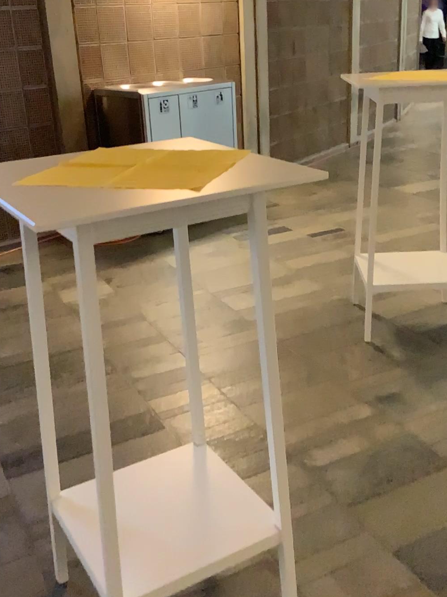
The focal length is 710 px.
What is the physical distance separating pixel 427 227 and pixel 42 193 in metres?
3.86

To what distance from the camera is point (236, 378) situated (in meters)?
3.14

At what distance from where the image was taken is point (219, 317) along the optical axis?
148 inches

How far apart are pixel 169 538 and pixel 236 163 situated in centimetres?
92

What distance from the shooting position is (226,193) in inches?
53.1

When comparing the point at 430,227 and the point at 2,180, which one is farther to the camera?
the point at 430,227

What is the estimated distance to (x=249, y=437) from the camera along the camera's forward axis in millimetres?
2706

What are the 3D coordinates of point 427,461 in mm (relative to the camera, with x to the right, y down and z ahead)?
(707, 566, 2476)

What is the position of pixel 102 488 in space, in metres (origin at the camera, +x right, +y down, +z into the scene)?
(-0.24, 0.38, 1.45)

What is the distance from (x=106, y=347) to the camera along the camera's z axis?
3.49m

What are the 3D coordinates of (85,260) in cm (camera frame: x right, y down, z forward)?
(-25, -7, 129)

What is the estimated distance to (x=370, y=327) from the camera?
135 inches

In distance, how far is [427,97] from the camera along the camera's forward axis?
2958 millimetres

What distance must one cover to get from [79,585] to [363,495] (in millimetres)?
928

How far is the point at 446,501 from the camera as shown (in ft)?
7.47

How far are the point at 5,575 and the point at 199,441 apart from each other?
67 centimetres

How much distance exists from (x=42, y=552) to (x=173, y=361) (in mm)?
1245

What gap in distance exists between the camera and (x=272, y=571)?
205cm

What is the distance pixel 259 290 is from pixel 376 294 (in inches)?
80.1
